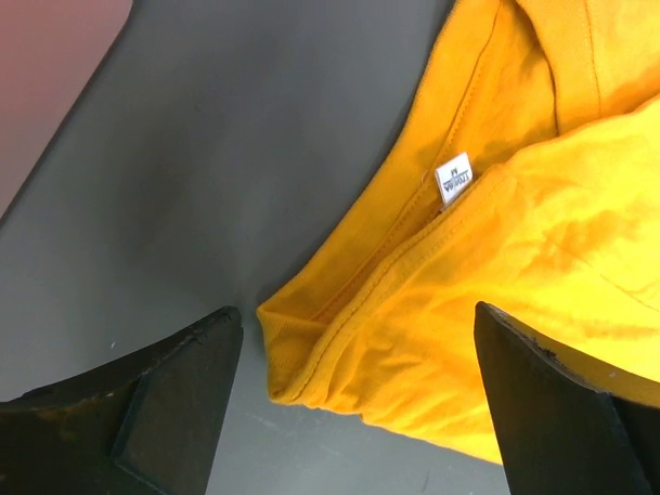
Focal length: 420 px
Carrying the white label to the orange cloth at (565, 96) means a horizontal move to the right in the frame.
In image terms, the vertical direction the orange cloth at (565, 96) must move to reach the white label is down.
